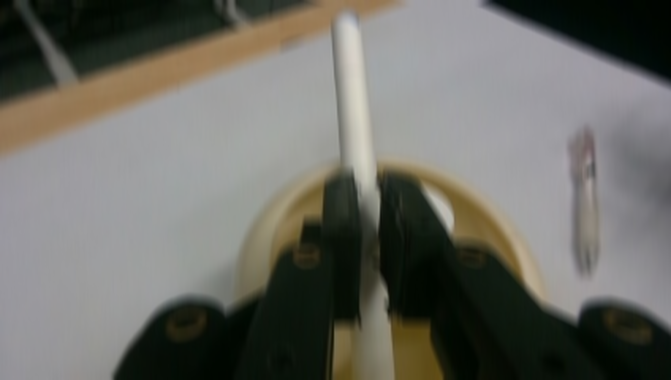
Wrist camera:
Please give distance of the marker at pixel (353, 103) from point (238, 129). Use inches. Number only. 7.1
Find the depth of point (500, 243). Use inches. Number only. 4.6
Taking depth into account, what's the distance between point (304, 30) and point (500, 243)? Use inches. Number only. 15.4
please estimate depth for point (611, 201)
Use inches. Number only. 10.1
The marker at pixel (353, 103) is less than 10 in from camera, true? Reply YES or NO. YES
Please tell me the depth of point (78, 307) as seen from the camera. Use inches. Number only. 7.3
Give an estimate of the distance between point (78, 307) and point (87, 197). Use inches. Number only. 3.1
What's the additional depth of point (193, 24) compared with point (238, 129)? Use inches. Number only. 53.2
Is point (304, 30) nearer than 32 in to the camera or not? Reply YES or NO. YES
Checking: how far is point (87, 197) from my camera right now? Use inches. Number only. 9.0
